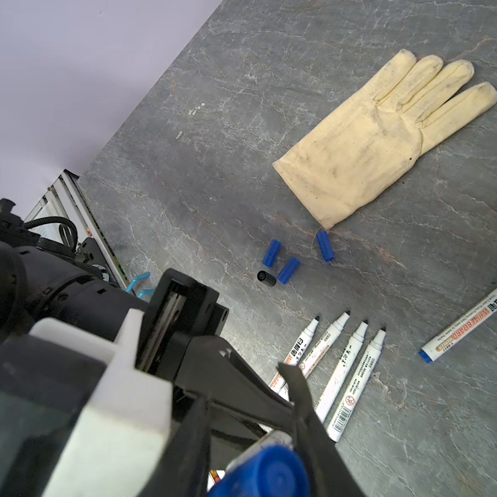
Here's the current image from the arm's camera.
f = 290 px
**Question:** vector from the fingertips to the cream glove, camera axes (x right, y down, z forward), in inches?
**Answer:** (6.5, -6.8, 10.4)

